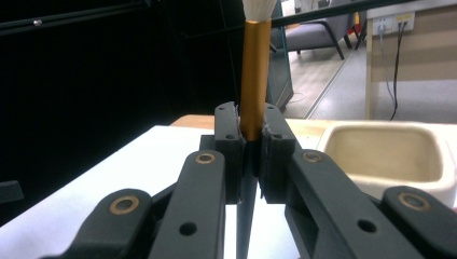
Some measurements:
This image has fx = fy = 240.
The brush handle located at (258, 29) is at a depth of 7.9 cm.
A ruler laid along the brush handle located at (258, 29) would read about 4.3 cm.
